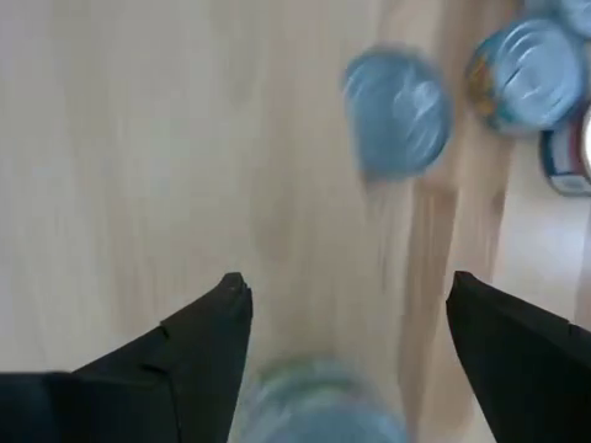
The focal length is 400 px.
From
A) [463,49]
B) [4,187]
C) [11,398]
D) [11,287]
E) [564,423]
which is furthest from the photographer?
[463,49]

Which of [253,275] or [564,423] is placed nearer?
[564,423]

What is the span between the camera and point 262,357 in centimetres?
23.2

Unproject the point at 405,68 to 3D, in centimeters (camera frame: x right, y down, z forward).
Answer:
(7.3, -10.2, 26.2)

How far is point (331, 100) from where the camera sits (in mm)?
235

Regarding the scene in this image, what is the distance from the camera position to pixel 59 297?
0.686 ft

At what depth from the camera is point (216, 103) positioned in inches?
8.72

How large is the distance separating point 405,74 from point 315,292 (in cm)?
15.5

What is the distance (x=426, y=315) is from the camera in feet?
1.00

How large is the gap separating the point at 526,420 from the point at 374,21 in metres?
0.28

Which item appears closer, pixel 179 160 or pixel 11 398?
pixel 11 398

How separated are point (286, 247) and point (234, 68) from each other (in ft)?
0.34

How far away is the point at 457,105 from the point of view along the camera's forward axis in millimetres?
304

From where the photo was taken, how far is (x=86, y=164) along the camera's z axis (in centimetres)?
20.9

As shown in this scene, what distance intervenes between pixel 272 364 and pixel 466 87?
24.9cm

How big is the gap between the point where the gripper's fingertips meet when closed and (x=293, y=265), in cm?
12.6

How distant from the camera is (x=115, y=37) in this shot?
210 millimetres

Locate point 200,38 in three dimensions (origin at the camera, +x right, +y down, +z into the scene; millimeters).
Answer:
(-52, -99, 218)

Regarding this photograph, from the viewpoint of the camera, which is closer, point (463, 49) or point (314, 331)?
point (314, 331)

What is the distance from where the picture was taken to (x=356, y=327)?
0.801 ft

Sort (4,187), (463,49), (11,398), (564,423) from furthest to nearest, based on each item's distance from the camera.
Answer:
(463,49) → (4,187) → (564,423) → (11,398)

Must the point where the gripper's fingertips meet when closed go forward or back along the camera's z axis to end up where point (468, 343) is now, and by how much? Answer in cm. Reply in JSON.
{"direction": "back", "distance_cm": 1.8}

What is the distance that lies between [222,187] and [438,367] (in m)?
0.22

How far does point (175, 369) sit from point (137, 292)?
17.0cm

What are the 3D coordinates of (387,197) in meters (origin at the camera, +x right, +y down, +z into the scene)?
(0.068, -0.018, 0.294)

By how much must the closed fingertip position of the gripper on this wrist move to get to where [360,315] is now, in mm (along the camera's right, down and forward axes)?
(25, 38, 135)

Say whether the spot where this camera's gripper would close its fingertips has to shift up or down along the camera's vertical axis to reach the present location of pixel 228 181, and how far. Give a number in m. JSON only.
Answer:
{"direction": "up", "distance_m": 0.042}
